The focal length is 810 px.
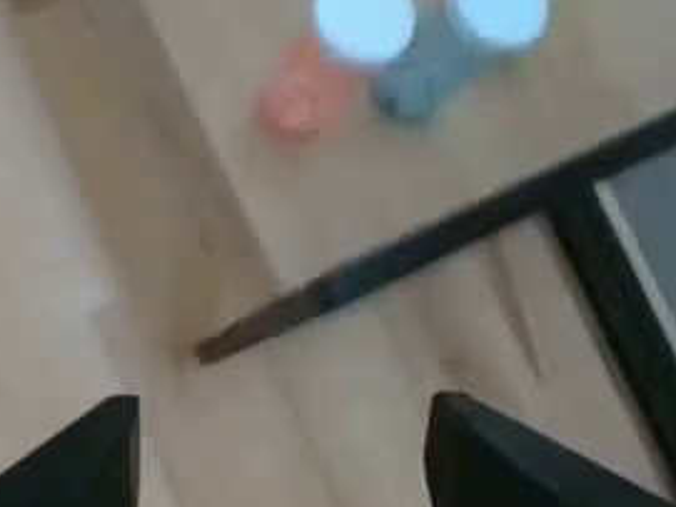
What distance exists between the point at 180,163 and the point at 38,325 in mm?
105

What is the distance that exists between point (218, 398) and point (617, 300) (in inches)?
8.86

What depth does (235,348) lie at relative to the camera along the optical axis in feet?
1.262

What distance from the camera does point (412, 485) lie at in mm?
407

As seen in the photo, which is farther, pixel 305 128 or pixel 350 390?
pixel 350 390

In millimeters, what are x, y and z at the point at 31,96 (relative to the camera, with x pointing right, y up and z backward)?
(-147, 75, -374)

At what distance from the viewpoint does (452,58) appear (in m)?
0.238

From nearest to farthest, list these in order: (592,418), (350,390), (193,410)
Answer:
(193,410) < (350,390) < (592,418)

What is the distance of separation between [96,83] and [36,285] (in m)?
0.104

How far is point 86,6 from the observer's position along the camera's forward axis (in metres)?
0.393

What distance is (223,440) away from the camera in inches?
14.81

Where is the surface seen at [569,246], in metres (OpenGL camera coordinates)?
(0.122, 0.003, -0.464)

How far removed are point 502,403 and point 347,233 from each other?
21.2 cm

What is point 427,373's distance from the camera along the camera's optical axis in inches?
16.61

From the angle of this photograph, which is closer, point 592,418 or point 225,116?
point 225,116

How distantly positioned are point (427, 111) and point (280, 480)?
0.197 metres

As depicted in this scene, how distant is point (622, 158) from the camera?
0.302m

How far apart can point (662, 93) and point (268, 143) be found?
0.489 ft

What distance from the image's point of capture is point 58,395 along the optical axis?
0.352 meters

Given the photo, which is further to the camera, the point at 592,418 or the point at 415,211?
the point at 592,418

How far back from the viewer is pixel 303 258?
0.250 m

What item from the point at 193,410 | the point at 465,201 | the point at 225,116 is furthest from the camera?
the point at 193,410

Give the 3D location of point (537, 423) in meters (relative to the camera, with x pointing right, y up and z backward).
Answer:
(0.101, -0.089, -0.440)
